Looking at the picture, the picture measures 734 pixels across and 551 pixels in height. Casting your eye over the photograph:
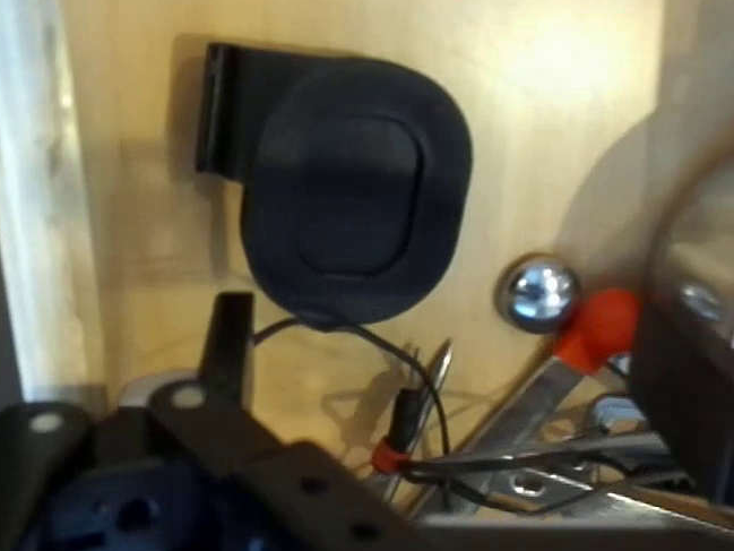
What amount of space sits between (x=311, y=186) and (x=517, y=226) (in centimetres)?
6.2

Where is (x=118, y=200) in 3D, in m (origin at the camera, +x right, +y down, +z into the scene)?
(-0.061, -0.018, 0.198)

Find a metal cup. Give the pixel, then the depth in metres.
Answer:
(711, 222), 0.219 metres

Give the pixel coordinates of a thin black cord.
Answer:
(372, 337)

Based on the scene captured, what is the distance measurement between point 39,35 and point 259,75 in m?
0.09

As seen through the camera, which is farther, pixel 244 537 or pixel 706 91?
pixel 706 91

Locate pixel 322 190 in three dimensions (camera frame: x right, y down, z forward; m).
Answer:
(-0.011, -0.020, 0.196)

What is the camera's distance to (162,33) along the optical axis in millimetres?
187

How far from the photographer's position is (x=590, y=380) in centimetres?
24.6

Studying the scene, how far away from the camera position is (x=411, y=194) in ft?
0.67

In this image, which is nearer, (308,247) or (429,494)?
(308,247)

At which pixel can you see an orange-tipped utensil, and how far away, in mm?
(597, 329), 236 mm

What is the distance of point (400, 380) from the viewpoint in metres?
0.24

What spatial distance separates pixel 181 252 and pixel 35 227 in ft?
0.32

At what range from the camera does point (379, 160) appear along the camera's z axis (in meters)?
0.20

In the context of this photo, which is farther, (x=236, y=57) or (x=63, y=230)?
(x=236, y=57)

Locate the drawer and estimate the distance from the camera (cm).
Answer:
[25, 114], 10.5 cm

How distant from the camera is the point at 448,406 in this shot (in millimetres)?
241

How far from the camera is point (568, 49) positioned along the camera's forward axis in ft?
0.69

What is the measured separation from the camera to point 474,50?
0.21m

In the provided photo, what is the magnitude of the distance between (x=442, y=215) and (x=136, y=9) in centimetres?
8.7
